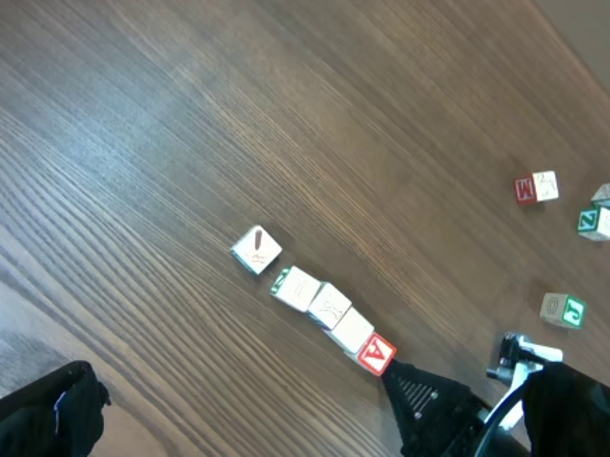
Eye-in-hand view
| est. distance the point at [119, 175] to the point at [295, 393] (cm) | 24.4 |
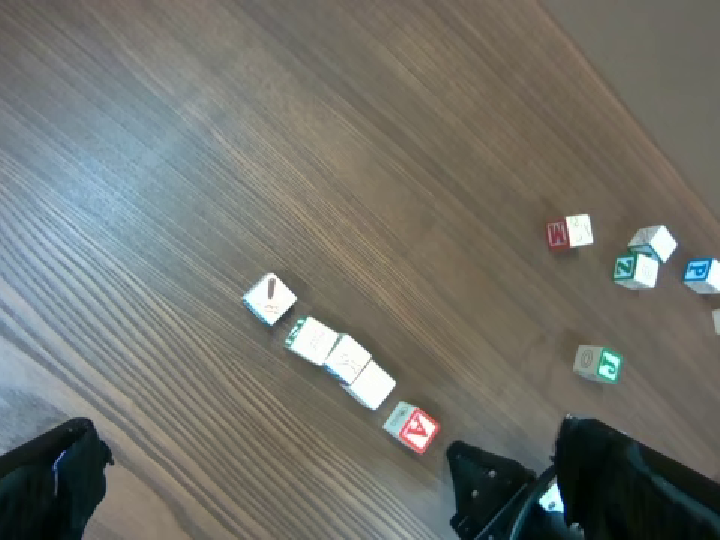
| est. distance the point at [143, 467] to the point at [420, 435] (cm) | 22.3 |
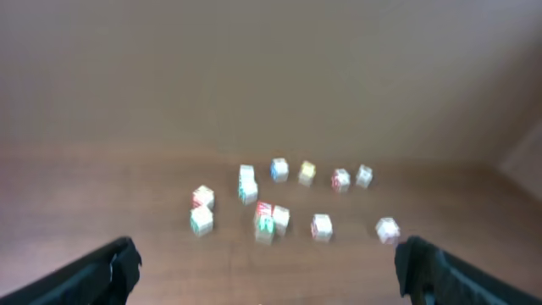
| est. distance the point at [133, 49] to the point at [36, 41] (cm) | 15.6 |
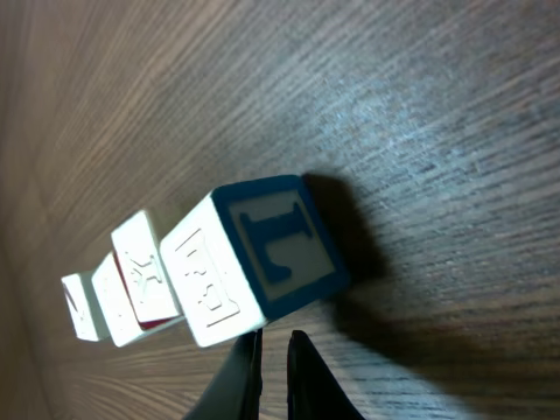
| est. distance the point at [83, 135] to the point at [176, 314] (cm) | 14.8 |
